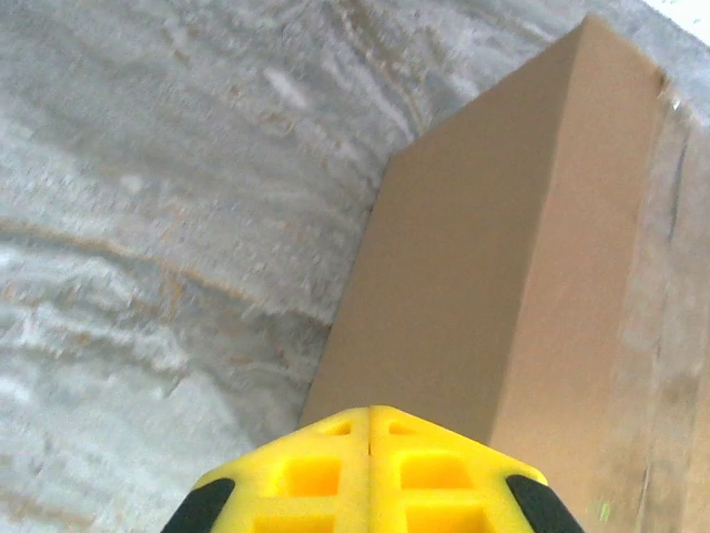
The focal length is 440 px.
For point (671,36) and the cardboard wall located at (488,289), whose distance to the camera is larger? Reply in plain English.
I think point (671,36).
I wonder if point (102,468) is further away from the camera than point (690,84).
Nope
Is point (180,305) nearer the camera than point (614,362) is?
Nope
Does the camera see point (440,110) from a shorter distance than point (241,404)?
Nope
Estimate how far point (440,110) lies from the cardboard wall located at (488,289) in the physical scene. Reply in plain English.
Looks like 233 millimeters.
How far is point (690,84) to point (102,468)? Reply in plain English.
694 millimeters
Length of the straight line joining point (614,362) and point (671,36)? Reply in plain English.
It comes to 556 millimeters.
